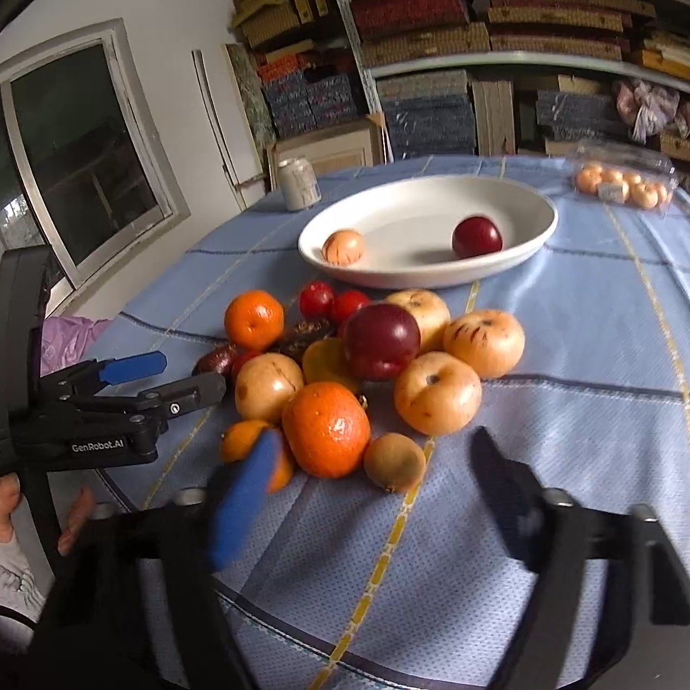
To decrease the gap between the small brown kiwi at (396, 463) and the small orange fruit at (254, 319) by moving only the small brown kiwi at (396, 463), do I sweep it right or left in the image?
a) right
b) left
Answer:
b
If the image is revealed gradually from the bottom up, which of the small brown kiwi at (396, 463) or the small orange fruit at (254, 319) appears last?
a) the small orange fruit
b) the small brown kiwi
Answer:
a
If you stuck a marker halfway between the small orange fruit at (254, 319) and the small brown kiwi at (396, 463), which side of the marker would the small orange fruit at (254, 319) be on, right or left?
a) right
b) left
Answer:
b
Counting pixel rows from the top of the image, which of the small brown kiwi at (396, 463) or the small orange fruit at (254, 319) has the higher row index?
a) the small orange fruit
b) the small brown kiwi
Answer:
b
